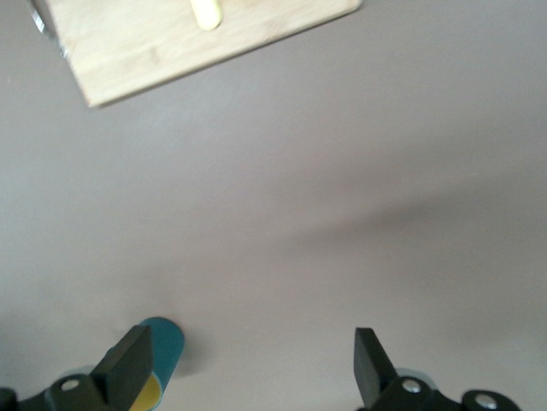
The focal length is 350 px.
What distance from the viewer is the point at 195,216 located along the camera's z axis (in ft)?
1.49

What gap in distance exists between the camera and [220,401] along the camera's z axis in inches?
20.69

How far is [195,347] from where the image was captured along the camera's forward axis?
1.656 ft

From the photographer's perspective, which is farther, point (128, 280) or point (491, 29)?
point (128, 280)

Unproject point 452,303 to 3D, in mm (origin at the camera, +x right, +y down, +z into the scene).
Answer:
(242, 133, 460)

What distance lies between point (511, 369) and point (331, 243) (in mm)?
320

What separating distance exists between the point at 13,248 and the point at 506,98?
66.4 centimetres

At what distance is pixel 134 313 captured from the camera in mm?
497

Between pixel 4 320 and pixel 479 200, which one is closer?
pixel 479 200

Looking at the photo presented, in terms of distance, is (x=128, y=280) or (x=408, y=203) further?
(x=128, y=280)

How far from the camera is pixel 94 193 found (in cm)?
45.7

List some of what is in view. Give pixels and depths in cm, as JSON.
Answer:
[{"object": "cup", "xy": [163, 351], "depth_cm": 44.7}]

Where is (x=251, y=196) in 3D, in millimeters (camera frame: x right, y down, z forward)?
(-28, -11, 443)

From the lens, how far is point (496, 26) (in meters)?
0.38

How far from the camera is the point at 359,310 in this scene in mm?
472

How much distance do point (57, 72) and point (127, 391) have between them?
1.406 feet

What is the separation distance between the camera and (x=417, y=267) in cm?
45.1

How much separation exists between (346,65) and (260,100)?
0.351 feet
